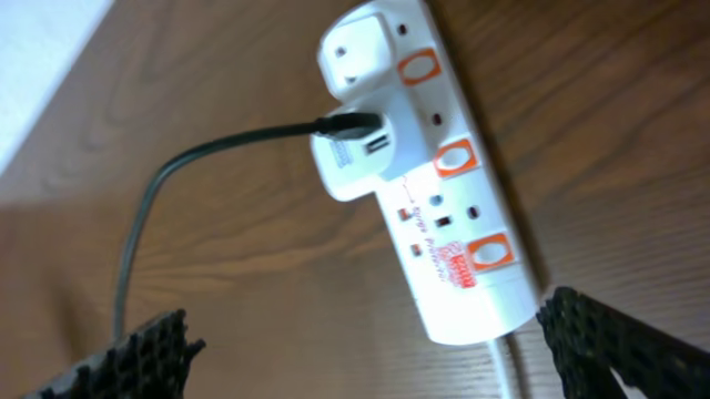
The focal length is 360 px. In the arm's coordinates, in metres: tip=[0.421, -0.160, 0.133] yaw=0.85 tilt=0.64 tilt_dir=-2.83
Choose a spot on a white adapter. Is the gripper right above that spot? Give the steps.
White adapter: pixel (419, 164)
Going straight down, the gripper lands at: (471, 240)
Offset right in the image ≈ -0.020 m
Offset up in the image ≈ 0.041 m
Image right, in the arm's axes = (cos(yaw), sin(yaw)) = (cos(0.85), sin(0.85)) = (0.660, 0.751)
Image up, in the arm's axes = (-sin(yaw), cos(yaw)) = (-0.751, 0.660)
Move = offset right × image right + offset up × image up = -0.020 × (0.660, 0.751) + 0.041 × (-0.751, 0.660) = (-0.044, 0.012) m
Target = tip + move = (0.421, -0.160) + (-0.044, 0.012) = (0.377, -0.148) m
Length of the move = √((-0.044)² + 0.012²) = 0.046 m
Lined up (within 0.02 m)? 0.046 ≥ 0.02, so no
